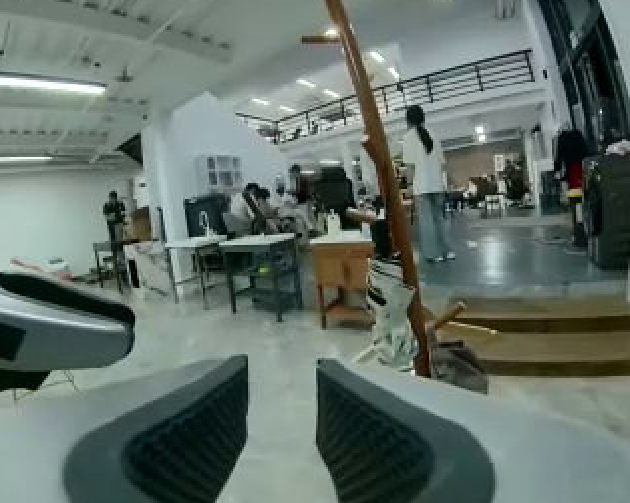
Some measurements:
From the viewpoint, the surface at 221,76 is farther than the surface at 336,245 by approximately 0.78 m.
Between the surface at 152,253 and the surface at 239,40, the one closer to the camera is the surface at 239,40.
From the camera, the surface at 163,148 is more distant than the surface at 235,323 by 0.89 m.
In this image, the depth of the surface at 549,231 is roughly 3.33 m.
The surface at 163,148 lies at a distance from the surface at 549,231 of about 5.16 m.
